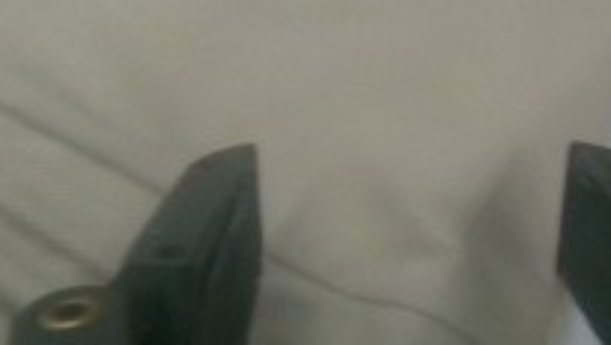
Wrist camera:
In this picture, how far from the camera is the folded beige woven cloth seen at <165, 66>?
16.9 cm.
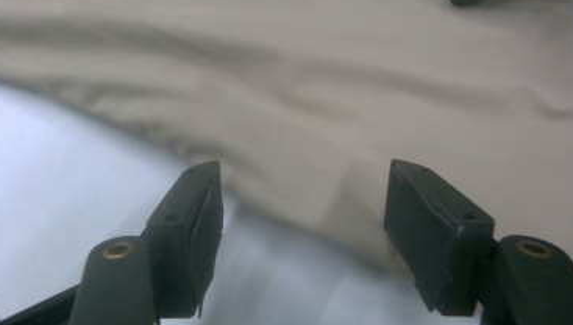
In this picture, how far from the camera is the spot at pixel <453, 105>?
16.6 cm.
